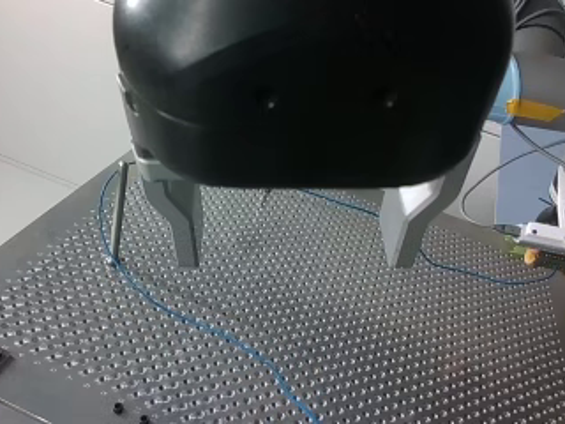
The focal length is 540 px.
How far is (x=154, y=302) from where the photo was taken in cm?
67.0

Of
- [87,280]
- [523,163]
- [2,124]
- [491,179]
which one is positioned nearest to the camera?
[87,280]

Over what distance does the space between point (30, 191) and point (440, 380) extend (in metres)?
1.602

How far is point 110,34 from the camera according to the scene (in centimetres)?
158.0

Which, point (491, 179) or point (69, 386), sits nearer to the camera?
point (69, 386)

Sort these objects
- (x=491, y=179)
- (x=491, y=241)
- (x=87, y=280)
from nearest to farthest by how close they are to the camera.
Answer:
(x=87, y=280) → (x=491, y=241) → (x=491, y=179)

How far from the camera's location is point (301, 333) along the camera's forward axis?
69.7cm

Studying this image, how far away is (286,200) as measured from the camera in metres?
0.957

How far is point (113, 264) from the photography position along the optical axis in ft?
2.322

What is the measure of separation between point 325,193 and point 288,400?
0.483m

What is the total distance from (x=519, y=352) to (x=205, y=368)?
1.514ft

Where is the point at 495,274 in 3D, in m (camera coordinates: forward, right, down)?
(0.935, 0.362, 0.107)

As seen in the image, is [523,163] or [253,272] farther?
[523,163]

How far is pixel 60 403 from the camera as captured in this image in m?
0.525

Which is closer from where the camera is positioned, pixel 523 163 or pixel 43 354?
pixel 43 354

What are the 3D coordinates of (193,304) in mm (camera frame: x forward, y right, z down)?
(685, -115, 120)

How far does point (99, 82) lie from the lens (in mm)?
1667

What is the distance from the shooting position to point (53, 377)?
21.49 inches

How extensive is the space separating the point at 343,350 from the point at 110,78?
128.2 cm

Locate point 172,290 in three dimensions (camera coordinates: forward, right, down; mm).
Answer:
(696, -145, 103)

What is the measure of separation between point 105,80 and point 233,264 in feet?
3.672

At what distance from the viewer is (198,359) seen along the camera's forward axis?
24.27 inches

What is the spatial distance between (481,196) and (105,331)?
117.9 cm
